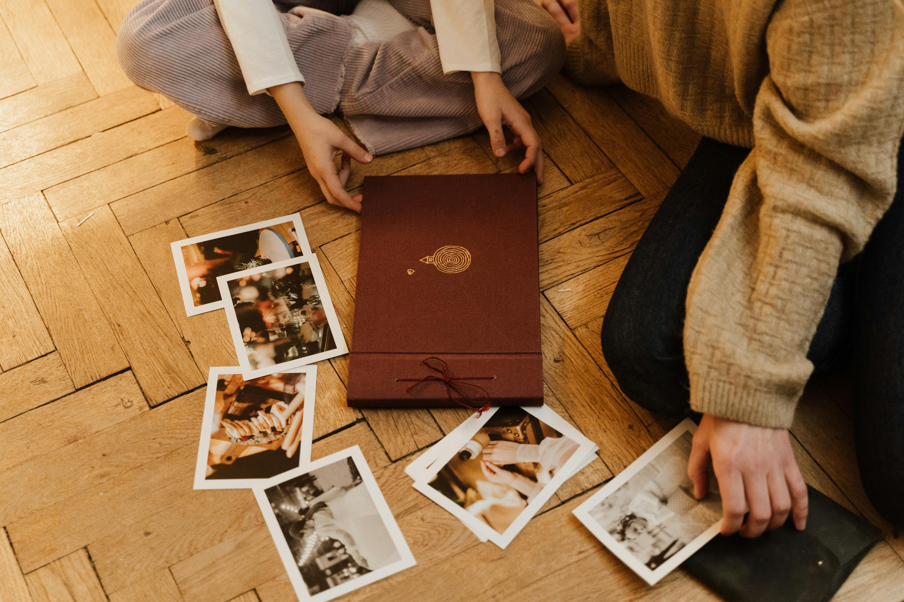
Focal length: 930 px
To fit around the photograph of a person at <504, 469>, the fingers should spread 11.0 centimetres.
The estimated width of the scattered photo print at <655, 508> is 10.9 centimetres.
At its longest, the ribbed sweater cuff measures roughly 9.0 centimetres.
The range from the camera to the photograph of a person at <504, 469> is 92.6 centimetres.
